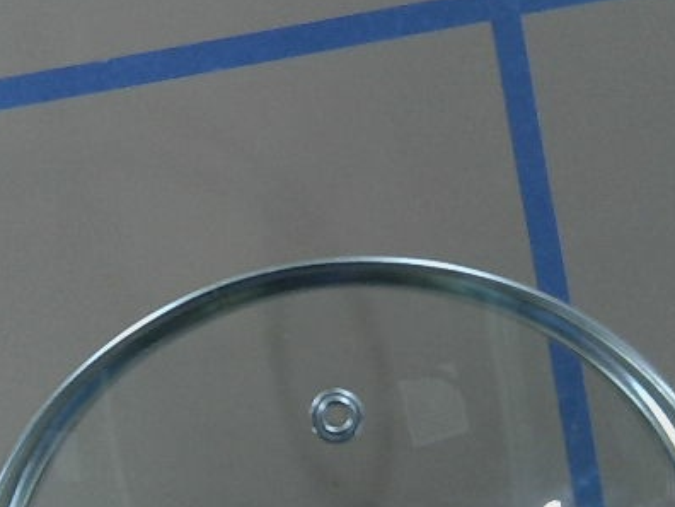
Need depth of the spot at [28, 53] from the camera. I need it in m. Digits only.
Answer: 0.256
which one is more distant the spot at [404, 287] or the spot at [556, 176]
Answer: spot at [556, 176]
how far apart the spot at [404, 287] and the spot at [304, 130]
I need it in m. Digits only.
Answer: 0.088
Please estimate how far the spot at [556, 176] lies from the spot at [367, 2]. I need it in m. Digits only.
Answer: 0.086
